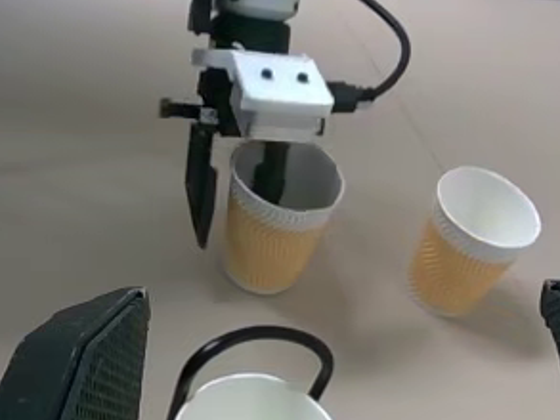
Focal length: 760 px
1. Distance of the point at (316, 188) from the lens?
about 47.6 cm
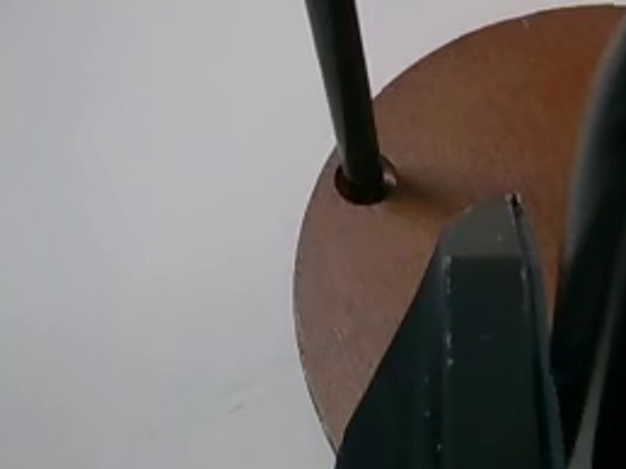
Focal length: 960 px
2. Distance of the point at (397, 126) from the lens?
about 16.2 cm
